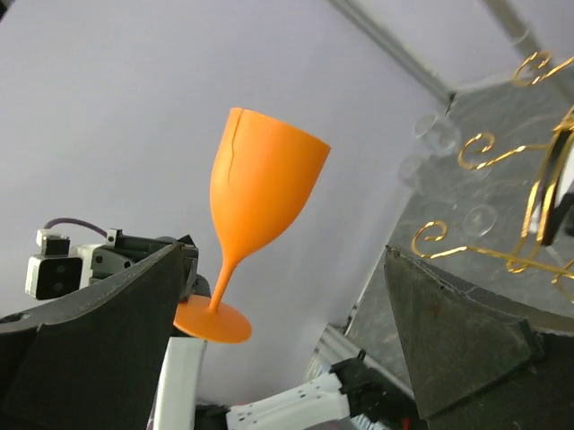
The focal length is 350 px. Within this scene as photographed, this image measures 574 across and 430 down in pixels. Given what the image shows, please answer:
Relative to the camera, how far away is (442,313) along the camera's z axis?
95 mm

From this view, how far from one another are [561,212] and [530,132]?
476 millimetres

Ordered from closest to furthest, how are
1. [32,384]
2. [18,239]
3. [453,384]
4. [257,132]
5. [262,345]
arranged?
[32,384]
[453,384]
[257,132]
[18,239]
[262,345]

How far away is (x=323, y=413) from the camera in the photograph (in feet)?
1.831

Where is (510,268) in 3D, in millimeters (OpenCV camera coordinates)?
(378, 88, 585)

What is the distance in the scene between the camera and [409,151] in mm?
981

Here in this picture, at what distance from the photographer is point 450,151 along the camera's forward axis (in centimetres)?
70.2

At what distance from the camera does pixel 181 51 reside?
722 millimetres

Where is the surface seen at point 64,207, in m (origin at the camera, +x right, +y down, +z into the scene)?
(-0.431, -0.017, 0.671)

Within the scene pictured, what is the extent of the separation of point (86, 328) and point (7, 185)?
72.9cm

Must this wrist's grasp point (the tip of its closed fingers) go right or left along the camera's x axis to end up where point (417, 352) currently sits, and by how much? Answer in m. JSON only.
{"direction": "right", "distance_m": 0.044}

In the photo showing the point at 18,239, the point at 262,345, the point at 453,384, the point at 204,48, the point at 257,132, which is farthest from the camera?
the point at 262,345

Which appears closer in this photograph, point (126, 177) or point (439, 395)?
point (439, 395)

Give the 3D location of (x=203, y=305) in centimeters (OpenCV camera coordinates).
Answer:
(-7.1, 7.5, 29.5)

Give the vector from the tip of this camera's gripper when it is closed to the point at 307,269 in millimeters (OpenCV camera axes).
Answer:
(54, 119, 750)

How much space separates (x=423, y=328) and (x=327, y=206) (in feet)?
2.620

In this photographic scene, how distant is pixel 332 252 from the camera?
3.025 feet

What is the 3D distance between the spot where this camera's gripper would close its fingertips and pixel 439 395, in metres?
0.076

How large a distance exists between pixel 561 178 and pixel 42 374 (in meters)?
0.374

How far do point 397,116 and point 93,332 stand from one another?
38.84 inches

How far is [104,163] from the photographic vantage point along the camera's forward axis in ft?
2.260

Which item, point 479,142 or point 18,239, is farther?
point 479,142

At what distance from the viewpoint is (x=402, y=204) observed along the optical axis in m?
0.974

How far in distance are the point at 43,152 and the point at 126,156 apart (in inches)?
5.64

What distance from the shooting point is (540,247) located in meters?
0.566

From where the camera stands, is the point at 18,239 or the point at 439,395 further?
the point at 18,239

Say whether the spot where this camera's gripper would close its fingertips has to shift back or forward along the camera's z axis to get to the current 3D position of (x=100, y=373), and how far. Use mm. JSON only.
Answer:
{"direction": "back", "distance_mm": 66}
